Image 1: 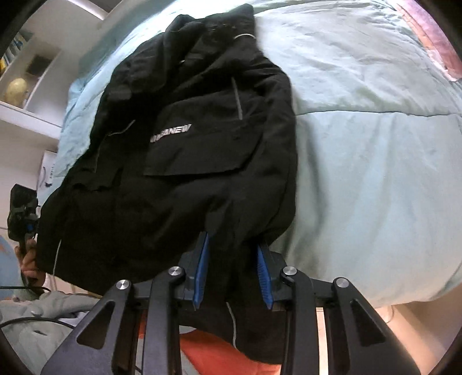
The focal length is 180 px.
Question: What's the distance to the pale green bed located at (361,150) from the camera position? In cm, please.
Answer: Around 14.2 cm.

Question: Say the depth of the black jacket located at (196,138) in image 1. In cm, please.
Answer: It's about 20.6 cm away.

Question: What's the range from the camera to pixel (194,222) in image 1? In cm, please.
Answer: That's 17.7 cm.

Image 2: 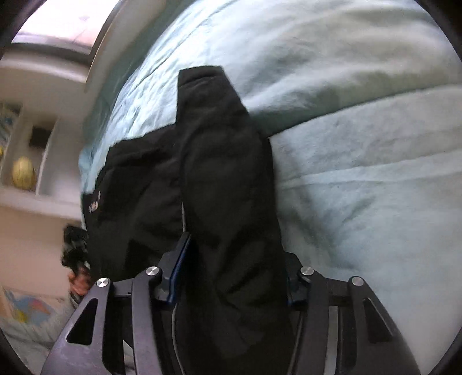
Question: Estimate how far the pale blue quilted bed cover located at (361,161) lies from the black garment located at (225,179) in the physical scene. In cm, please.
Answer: The distance is about 8.7 cm.

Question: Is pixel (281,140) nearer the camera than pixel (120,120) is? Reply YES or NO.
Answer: YES.

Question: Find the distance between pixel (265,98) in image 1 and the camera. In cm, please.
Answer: 17.6 cm.

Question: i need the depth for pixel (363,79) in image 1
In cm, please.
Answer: About 14.5 cm.

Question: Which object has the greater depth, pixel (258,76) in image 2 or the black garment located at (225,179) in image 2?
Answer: Pixel (258,76) in image 2 is more distant.

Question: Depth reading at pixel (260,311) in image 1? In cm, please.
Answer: The camera is 12.4 cm from pixel (260,311) in image 1.

